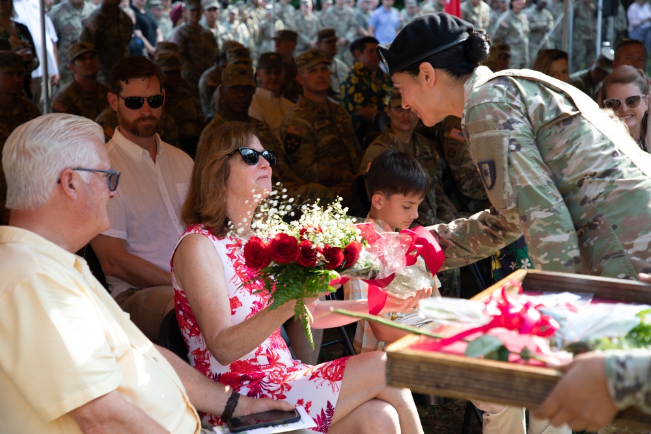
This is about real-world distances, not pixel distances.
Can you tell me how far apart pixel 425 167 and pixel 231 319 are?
11.9ft

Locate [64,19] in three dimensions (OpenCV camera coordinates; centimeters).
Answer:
(-423, -320, 1137)

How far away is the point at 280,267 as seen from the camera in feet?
7.25

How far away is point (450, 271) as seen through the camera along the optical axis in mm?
5180

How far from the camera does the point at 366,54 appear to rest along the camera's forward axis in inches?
397

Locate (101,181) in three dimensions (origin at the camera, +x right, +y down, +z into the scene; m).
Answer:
(-0.65, -0.10, 2.04)

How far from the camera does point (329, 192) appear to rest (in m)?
5.59

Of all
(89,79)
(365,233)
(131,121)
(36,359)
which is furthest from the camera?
(89,79)

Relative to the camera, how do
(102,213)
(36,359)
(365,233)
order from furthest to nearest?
(365,233)
(102,213)
(36,359)

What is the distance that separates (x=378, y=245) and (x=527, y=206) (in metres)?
0.52

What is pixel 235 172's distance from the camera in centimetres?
277

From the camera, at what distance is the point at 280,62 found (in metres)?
8.30

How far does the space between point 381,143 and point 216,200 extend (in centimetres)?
310

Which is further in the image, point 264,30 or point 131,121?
point 264,30

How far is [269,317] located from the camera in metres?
2.32

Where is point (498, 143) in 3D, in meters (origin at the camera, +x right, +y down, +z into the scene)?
(0.53, -0.23, 2.15)

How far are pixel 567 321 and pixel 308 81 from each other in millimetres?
5857

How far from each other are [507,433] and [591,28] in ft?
46.8

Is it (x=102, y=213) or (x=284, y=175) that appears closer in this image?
(x=102, y=213)

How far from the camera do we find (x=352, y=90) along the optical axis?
8.74 metres

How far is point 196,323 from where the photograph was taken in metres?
2.60

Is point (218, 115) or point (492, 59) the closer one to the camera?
point (218, 115)

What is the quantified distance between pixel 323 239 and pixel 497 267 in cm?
203
